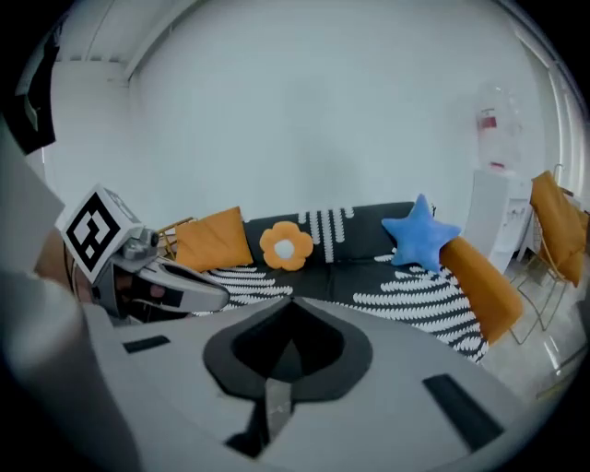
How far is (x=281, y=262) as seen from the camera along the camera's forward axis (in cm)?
80.0

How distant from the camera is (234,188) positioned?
843mm

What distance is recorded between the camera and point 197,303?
0.104m

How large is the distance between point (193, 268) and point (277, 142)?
2.933ft

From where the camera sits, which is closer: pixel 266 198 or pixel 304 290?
pixel 304 290

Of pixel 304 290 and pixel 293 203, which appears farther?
pixel 293 203

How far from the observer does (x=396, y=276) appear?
0.530 metres

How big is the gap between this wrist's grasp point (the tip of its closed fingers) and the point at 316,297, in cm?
53.0

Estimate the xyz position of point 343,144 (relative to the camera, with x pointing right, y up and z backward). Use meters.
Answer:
(0.244, 0.433, -0.585)

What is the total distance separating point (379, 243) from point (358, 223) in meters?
0.159

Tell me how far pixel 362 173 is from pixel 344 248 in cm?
40.2

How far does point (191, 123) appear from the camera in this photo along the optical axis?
68.1 cm

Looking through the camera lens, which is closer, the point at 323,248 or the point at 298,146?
the point at 298,146

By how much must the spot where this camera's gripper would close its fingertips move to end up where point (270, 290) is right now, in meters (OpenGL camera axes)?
(-0.106, -0.238, -0.560)

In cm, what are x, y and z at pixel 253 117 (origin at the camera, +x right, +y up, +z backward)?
(-21.8, 63.3, -61.4)

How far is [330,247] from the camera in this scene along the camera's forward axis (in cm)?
75.1

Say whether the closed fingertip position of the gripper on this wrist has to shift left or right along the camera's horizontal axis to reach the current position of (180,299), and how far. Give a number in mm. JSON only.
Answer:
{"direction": "left", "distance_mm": 90}

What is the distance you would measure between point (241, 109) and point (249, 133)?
15.9 centimetres

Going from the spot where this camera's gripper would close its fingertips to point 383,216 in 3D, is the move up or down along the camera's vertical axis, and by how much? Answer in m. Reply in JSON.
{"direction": "up", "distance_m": 0.140}

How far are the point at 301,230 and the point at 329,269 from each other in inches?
10.51

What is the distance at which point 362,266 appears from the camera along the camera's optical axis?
665 millimetres

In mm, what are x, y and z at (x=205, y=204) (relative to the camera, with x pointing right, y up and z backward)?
(-684, 227, -966)

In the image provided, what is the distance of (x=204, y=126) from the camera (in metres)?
0.683

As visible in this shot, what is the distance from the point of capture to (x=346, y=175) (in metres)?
0.651

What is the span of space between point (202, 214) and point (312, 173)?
0.925 metres
